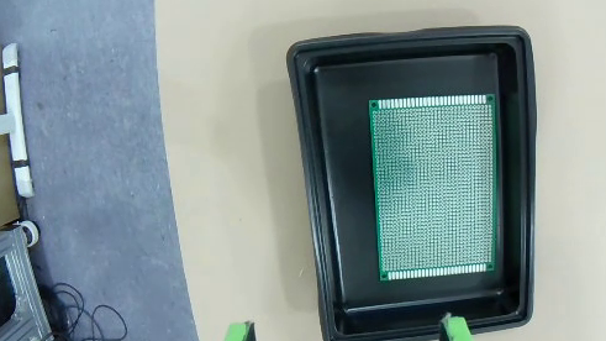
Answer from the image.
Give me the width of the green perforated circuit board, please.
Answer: approximately 7.9 centimetres
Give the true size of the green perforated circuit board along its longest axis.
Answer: approximately 11.9 centimetres
